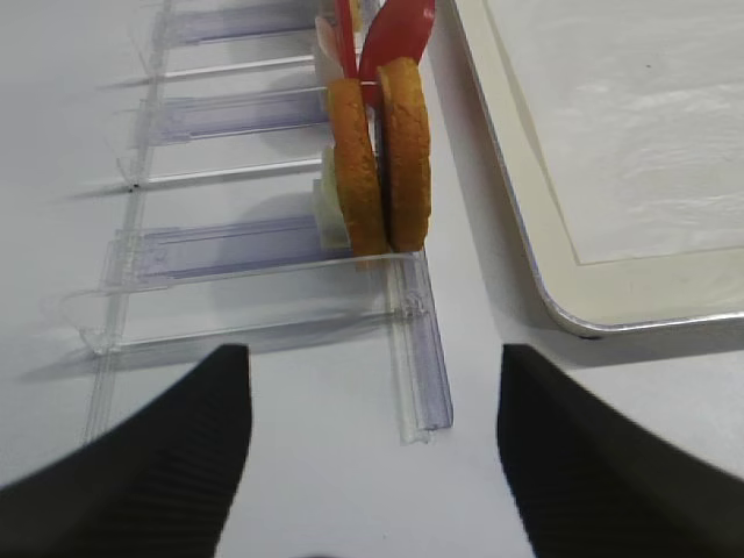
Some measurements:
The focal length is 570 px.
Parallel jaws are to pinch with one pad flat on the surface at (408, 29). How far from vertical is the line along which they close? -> About 50°.
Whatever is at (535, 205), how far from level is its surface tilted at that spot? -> About 1°.
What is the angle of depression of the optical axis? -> About 59°.
